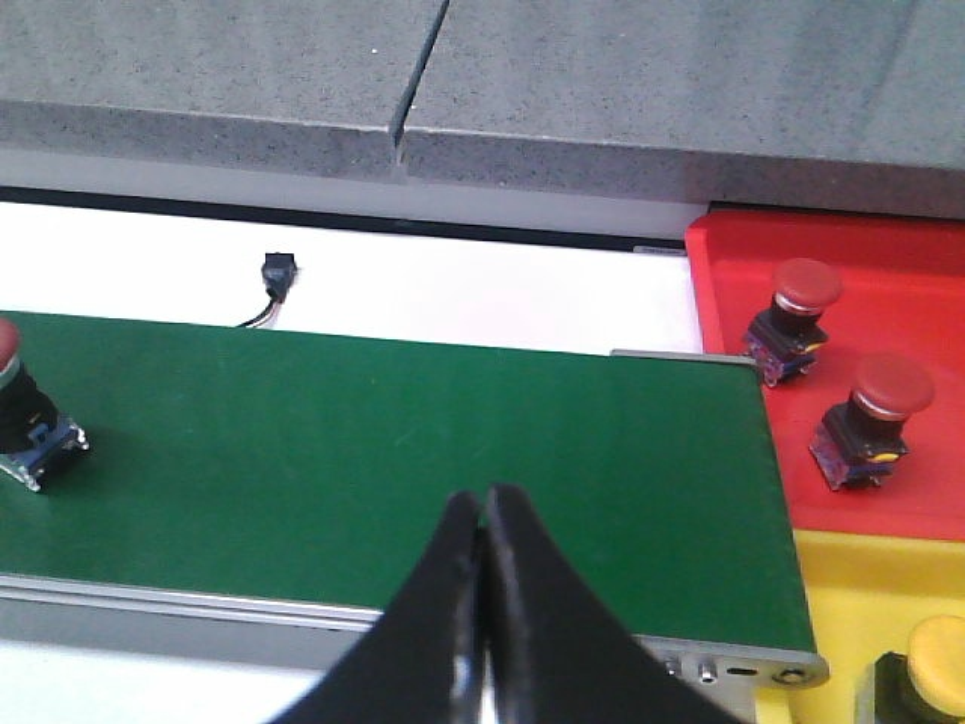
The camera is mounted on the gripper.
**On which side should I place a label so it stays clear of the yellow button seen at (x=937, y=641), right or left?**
left

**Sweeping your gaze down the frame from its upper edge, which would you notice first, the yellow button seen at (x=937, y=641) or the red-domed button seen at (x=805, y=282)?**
the red-domed button

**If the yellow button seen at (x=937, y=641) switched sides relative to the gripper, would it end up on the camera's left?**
yes

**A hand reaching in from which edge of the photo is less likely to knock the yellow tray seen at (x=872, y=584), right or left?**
left

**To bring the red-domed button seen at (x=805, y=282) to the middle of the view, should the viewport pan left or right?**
right

